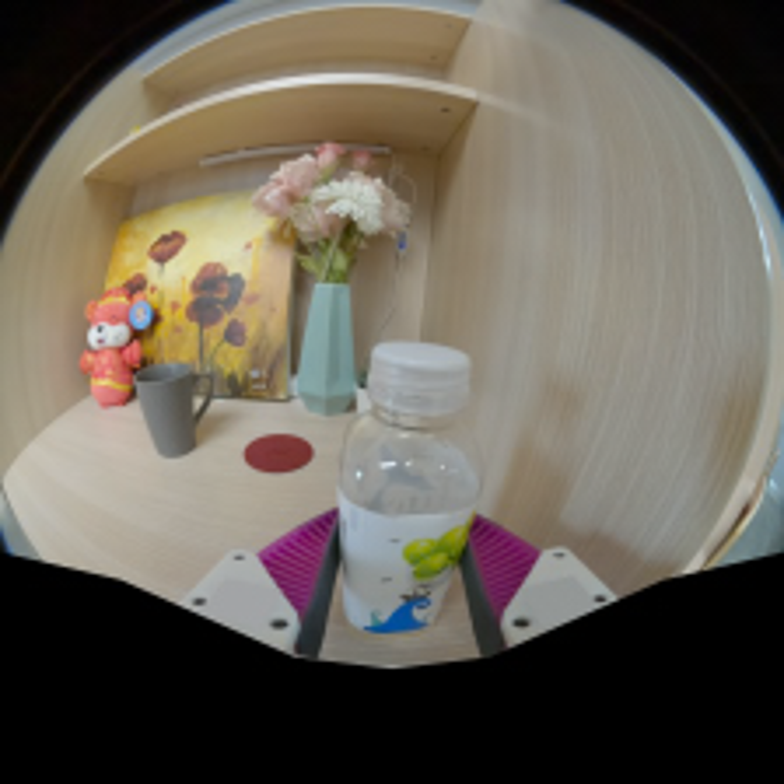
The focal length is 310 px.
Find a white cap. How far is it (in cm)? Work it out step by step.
Location: (421, 379)
Edge pixels: (369, 379), (467, 379)
Apparent size = 467 - 369 = 98 px
Physical size ≈ 3.5 cm
Depth = focal length × physical size / apparent size = 310 × 3.5 / 98 = 11.1 cm
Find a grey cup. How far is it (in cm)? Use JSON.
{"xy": [166, 393], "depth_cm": 27.4}
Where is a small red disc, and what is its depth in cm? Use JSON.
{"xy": [271, 453], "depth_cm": 35.6}
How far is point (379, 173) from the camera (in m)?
0.488
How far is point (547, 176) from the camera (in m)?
0.162
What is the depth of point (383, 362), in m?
0.105
